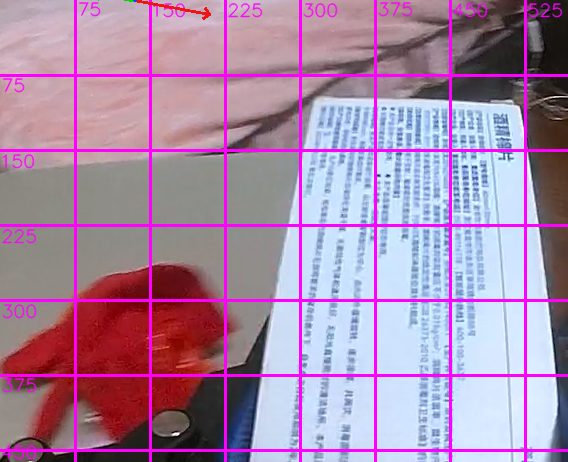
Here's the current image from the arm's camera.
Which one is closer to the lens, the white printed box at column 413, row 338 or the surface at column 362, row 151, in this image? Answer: The white printed box at column 413, row 338.
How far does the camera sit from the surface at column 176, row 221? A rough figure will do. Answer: 17 in.
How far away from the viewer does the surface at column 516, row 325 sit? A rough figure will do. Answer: 3 in.
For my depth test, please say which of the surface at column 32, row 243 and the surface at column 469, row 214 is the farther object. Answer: The surface at column 32, row 243.
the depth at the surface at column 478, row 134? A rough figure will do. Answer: 4 in.
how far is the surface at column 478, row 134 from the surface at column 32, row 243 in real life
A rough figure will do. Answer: 16 in.
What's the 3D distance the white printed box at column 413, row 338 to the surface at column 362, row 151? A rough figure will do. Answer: 2 in.
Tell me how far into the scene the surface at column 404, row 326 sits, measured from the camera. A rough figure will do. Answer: 4 in.
